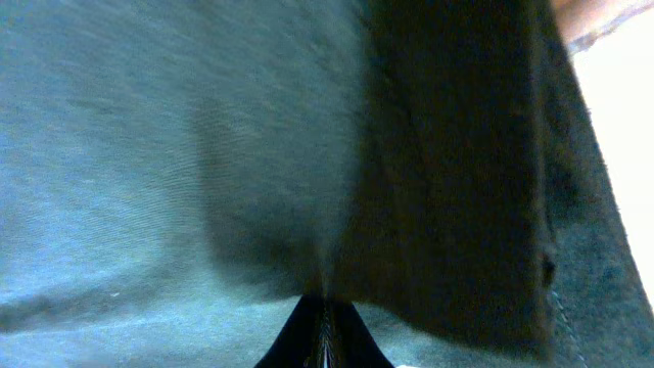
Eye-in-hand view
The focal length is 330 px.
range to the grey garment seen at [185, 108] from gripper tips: 6.5 cm.
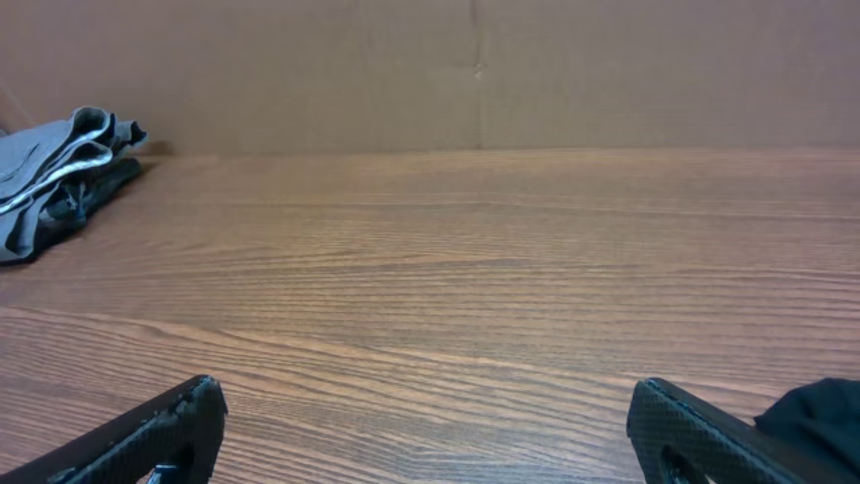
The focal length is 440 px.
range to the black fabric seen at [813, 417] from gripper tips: 26.0 cm.
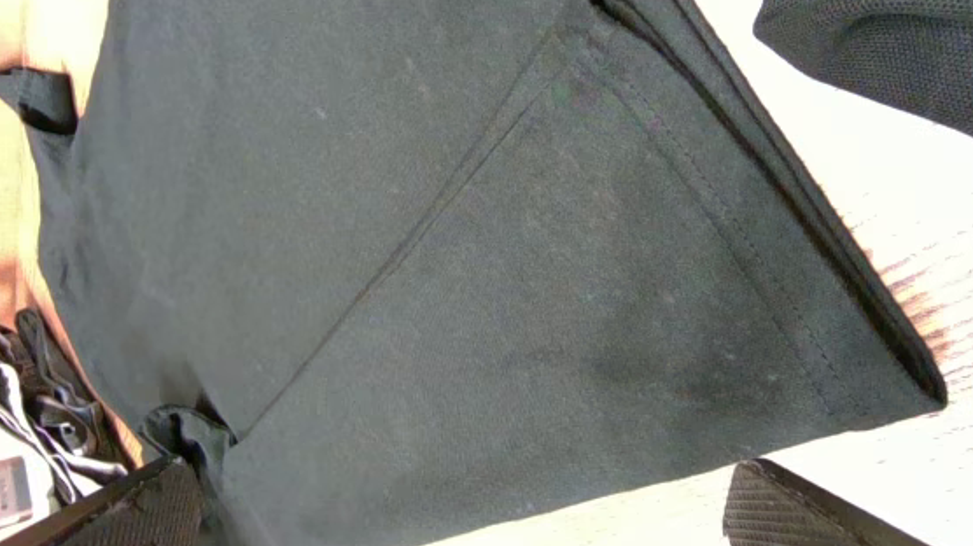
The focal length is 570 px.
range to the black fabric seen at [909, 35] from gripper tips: 12.5 cm.
